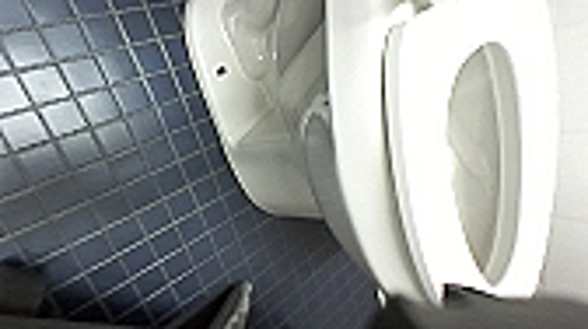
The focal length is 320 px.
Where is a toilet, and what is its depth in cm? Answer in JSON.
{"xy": [379, 99], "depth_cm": 25.3}
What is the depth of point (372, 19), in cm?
24.8
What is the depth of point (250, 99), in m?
0.637
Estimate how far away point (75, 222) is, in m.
0.492
